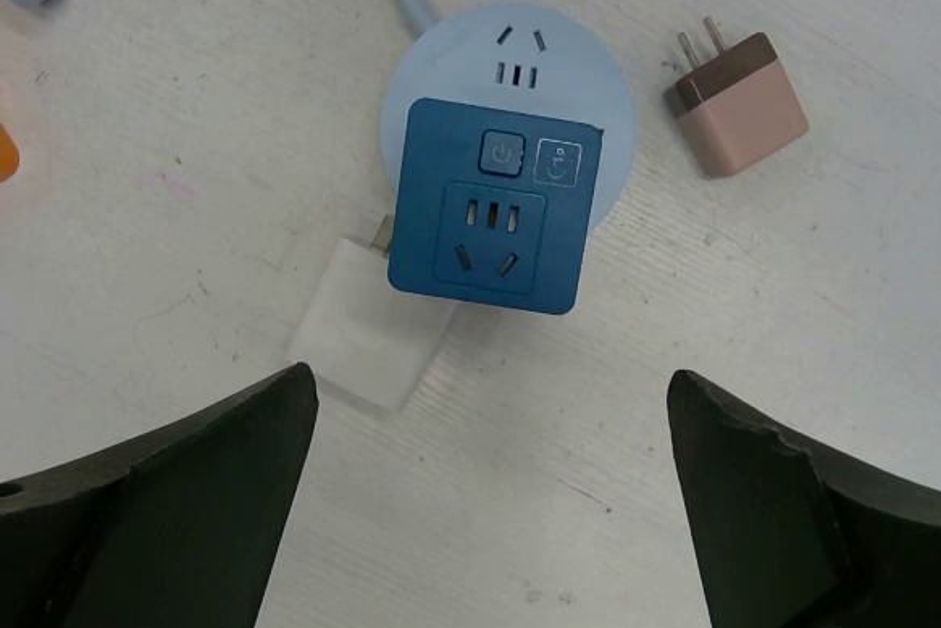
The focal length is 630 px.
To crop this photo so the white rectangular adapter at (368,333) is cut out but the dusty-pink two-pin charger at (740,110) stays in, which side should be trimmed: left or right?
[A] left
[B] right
A
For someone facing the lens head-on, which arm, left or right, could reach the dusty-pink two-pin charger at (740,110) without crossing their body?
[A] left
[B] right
A
